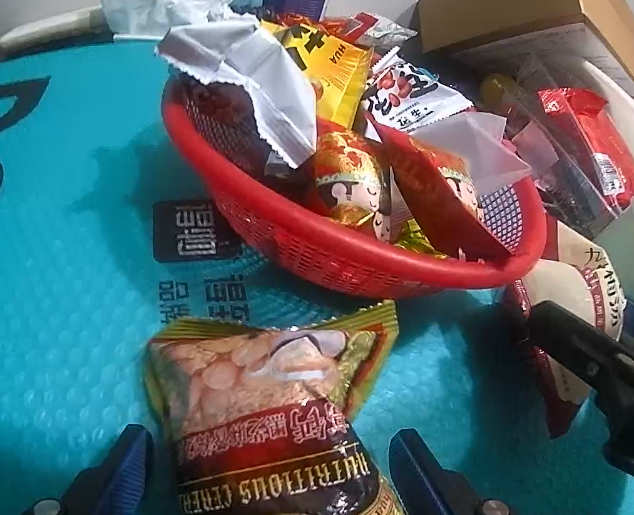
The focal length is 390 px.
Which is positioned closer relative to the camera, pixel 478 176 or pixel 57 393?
pixel 57 393

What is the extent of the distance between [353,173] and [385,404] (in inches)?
3.46

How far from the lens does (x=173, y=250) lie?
0.512ft

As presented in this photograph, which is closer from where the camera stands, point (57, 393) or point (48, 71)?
point (57, 393)

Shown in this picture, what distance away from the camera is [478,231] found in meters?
0.123

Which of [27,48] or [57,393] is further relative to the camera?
[27,48]

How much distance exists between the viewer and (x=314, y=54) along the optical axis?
6.70 inches

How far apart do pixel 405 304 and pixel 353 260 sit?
0.077 meters

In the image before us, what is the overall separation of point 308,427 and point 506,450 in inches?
4.67

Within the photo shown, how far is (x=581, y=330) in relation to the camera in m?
0.119

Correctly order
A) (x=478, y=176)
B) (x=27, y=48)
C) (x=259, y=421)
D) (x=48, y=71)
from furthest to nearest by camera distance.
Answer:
1. (x=27, y=48)
2. (x=48, y=71)
3. (x=478, y=176)
4. (x=259, y=421)

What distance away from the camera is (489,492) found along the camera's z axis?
12.9 centimetres

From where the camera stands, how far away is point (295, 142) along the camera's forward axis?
0.136 meters

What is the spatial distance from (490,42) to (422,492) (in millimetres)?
448

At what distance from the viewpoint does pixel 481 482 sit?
13.0 cm

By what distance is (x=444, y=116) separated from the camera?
19.1cm

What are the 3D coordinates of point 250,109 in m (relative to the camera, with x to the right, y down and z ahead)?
(-0.022, -0.054, 0.130)

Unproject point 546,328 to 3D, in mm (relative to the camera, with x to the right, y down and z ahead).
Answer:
(91, 23, 131)

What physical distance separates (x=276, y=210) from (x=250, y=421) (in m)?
0.056

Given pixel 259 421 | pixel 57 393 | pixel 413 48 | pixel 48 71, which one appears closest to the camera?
pixel 259 421

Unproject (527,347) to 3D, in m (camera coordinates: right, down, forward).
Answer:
(0.092, 0.034, 0.145)

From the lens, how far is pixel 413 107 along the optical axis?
7.65 inches

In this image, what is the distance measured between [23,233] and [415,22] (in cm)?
51.0
